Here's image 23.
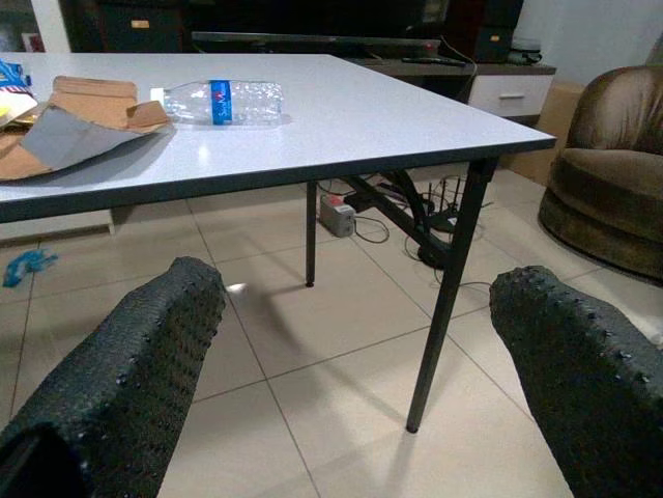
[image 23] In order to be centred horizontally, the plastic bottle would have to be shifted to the right.
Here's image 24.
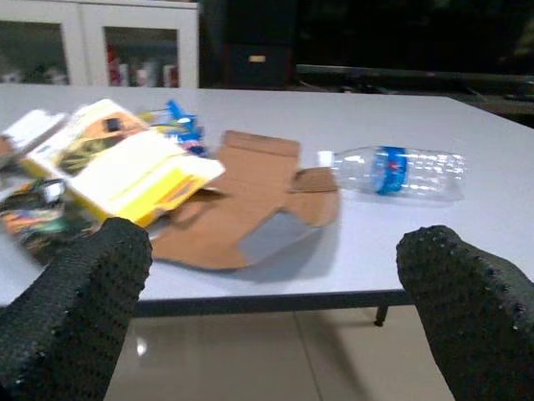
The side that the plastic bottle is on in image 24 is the right.
